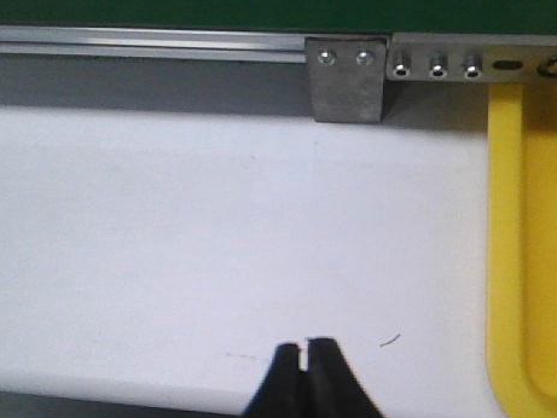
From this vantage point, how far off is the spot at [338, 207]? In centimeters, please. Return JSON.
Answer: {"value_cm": 28.9}
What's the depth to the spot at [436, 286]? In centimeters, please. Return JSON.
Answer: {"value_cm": 27.0}
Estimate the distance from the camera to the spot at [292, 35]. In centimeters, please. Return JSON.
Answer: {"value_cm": 24.3}
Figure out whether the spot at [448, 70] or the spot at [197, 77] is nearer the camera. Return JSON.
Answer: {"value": "spot at [448, 70]"}
